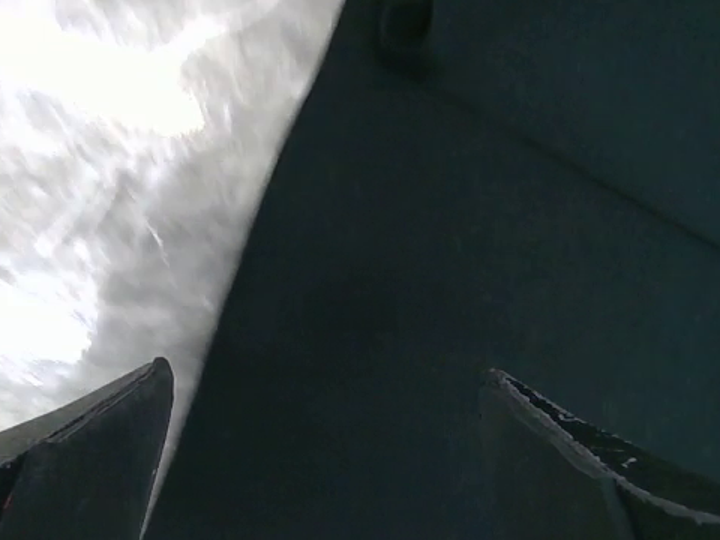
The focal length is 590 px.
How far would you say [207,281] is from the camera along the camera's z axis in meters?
0.222

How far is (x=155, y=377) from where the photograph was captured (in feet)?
0.436

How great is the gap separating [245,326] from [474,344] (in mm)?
103

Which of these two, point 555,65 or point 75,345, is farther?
point 555,65

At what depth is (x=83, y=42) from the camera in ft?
0.649

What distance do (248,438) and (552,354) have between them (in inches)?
5.76

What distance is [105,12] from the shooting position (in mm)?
199

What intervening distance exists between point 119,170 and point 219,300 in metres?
0.059

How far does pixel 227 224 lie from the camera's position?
0.222 m

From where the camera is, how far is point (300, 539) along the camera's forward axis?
0.252 meters

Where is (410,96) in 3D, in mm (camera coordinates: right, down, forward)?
(20, -67, 234)

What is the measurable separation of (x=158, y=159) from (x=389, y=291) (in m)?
0.103

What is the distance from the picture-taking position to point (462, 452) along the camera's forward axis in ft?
0.889

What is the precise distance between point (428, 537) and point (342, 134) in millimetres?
190

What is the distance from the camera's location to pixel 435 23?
0.756 ft

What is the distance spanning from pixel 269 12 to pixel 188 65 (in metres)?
0.035

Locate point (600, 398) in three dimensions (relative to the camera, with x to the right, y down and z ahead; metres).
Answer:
(0.120, 0.064, 0.291)

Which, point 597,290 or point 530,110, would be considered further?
point 597,290

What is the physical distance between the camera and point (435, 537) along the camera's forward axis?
0.275 metres

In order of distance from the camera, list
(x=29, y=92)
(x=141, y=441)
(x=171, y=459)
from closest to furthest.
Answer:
1. (x=141, y=441)
2. (x=29, y=92)
3. (x=171, y=459)

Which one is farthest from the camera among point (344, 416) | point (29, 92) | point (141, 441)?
point (344, 416)

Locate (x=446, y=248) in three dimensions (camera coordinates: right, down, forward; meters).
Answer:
(0.036, -0.009, 0.251)

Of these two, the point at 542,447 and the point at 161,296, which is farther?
the point at 161,296
